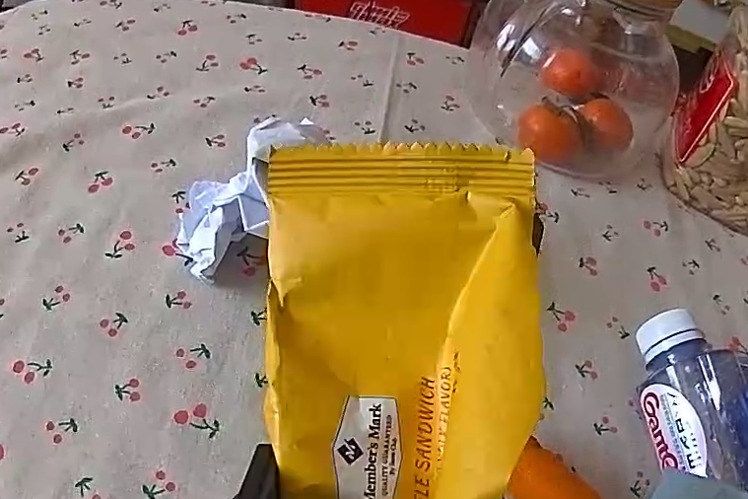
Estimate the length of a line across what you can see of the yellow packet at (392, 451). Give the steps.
True size: about 4.2 cm
Edges: (274, 449), (519, 455)
Size in the image = sqrt((519 - 274)^2 + (455 - 449)^2) = 245 px
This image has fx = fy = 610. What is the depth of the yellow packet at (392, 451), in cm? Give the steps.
Distance = focal length * true size / size in the image = 610 * 4.2 / 245 = 10.5 cm
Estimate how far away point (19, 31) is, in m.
0.36
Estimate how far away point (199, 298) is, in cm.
26.9
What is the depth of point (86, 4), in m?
0.38
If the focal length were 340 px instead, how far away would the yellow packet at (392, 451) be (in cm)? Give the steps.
Distance = focal length * true size / size in the image = 340 * 4.2 / 245 = 5.8 cm
